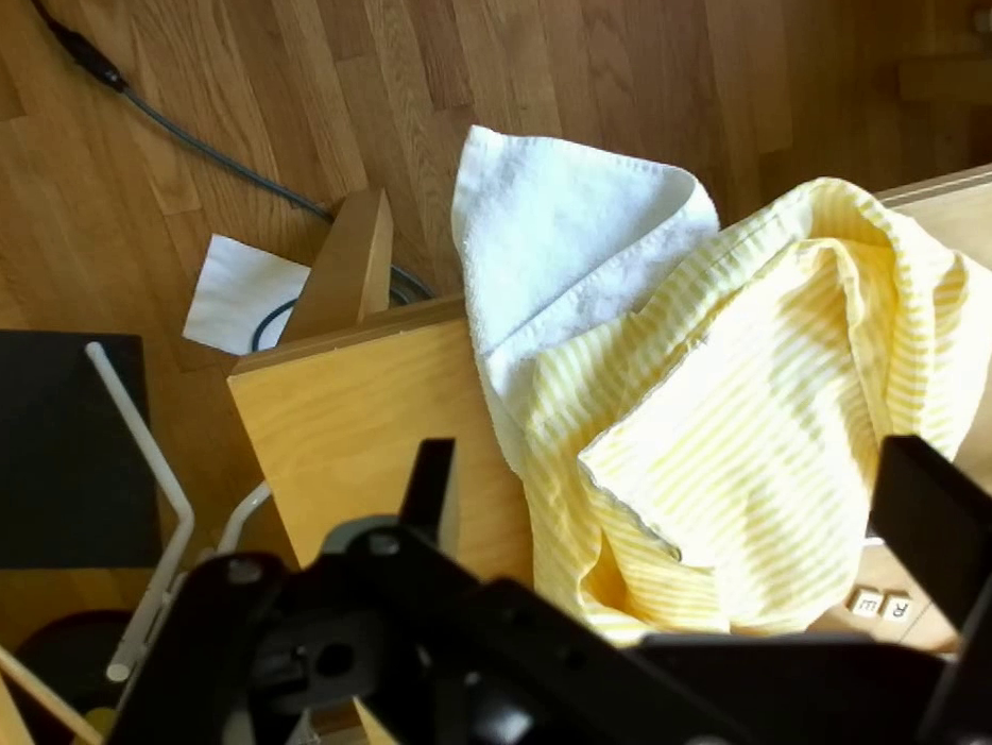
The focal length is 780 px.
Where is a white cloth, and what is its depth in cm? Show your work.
Pixel: (252, 278)
Opposite edges: (225, 351), (262, 251)
Span in the image = sqrt((262 - 225)^2 + (351 - 251)^2) = 107 px
True span ≈ 16.0 cm
Distance = focal length * true span / span in the image = 780 * 16.0 / 107 = 116.6 cm
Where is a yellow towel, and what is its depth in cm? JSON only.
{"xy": [804, 344], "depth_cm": 42.6}
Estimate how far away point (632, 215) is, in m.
0.42
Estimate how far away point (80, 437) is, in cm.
115.6
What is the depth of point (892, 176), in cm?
121.4
